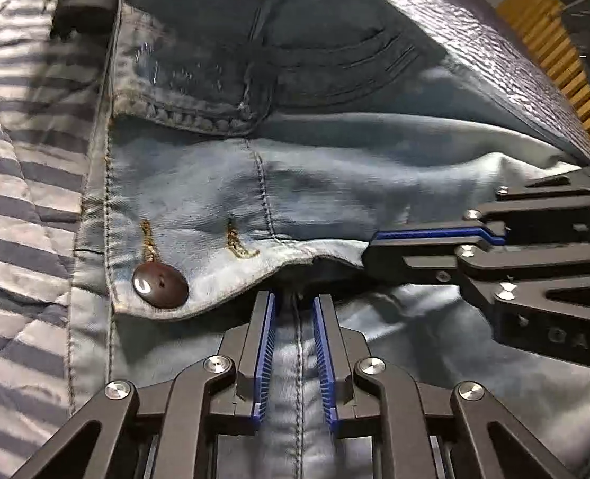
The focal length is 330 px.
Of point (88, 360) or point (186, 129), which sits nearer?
point (88, 360)

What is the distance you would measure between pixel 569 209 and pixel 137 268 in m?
0.18

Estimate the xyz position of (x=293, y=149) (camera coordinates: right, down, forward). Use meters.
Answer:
(-0.001, -0.052, 0.182)

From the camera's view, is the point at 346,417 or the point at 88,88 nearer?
the point at 346,417

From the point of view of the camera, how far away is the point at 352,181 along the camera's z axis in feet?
0.58

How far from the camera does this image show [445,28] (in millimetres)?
402

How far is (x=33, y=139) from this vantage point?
12.8cm

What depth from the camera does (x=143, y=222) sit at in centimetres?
13.7

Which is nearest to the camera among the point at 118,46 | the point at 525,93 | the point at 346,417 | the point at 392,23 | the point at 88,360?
the point at 346,417

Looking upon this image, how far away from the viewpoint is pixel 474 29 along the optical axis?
0.49 m

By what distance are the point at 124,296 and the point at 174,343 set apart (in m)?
0.03

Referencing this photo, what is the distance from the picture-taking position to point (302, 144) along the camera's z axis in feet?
0.62

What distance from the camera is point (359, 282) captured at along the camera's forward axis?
159 mm

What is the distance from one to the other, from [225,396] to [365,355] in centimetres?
4.1

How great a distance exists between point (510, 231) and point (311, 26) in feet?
0.55

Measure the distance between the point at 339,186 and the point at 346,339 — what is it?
0.10 meters

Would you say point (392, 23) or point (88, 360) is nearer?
point (88, 360)

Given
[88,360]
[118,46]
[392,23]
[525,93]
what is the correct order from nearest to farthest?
[88,360] < [118,46] < [392,23] < [525,93]

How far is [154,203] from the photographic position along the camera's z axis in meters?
0.14

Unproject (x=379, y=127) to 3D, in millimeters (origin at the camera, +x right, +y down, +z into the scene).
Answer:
(57, -74, 202)

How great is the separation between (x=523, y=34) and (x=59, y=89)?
1.57 meters

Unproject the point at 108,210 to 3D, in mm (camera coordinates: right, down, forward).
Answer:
(-88, -12, 133)

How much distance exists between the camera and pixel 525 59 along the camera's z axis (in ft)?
2.01
